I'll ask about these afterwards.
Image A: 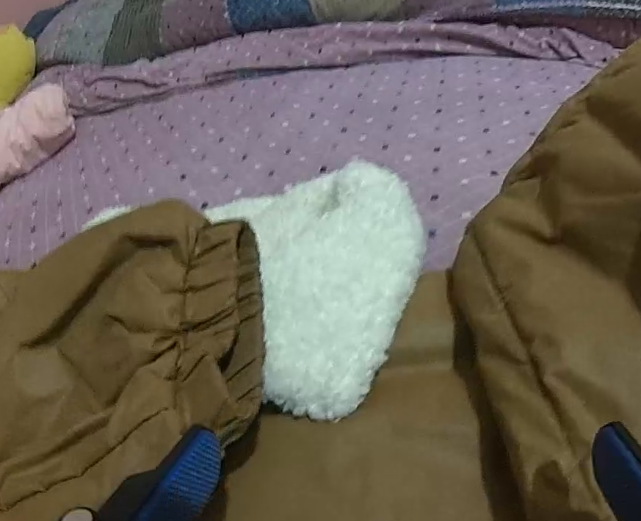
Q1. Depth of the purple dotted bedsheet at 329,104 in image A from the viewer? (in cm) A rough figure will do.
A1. It's about 56 cm away.

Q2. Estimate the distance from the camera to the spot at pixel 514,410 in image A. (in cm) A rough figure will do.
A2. About 14 cm.

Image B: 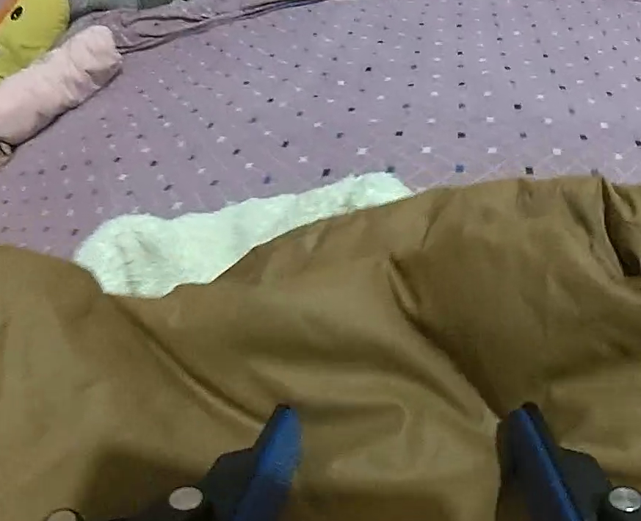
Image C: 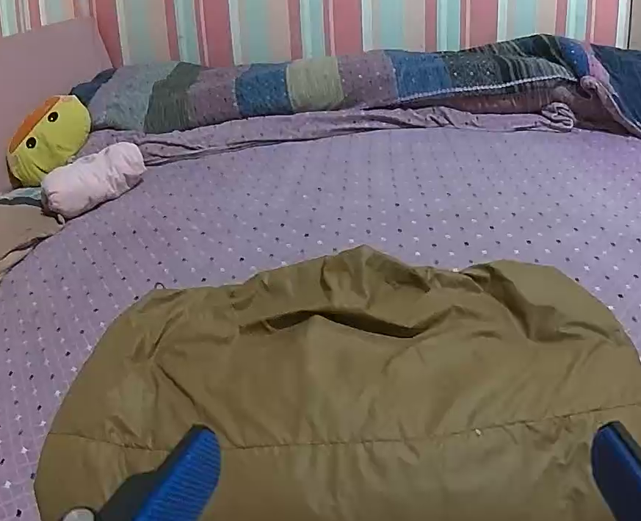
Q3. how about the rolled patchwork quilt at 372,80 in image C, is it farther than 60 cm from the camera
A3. Yes.

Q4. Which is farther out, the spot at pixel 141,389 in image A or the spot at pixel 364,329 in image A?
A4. The spot at pixel 364,329 in image A, I'd say.

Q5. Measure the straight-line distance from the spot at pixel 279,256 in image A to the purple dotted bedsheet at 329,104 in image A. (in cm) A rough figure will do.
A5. It's about 39 cm.

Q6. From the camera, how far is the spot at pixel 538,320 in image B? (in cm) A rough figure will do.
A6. Close to 12 cm.

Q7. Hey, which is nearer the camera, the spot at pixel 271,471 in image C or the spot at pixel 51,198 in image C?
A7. The spot at pixel 271,471 in image C is closer.

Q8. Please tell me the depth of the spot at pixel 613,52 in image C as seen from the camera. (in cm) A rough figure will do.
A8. I'd estimate 120 cm.

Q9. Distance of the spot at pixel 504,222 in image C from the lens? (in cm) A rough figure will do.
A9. 74 cm or so.

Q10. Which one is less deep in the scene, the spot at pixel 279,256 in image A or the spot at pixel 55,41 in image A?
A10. Looks like the spot at pixel 279,256 in image A.

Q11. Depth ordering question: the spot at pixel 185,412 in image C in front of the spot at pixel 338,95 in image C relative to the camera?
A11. Yes.

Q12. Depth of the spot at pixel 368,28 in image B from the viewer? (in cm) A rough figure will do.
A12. The depth is 59 cm.

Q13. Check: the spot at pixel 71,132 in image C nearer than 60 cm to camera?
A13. No.

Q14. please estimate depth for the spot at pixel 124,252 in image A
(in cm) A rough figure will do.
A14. The camera is 19 cm from the spot at pixel 124,252 in image A.

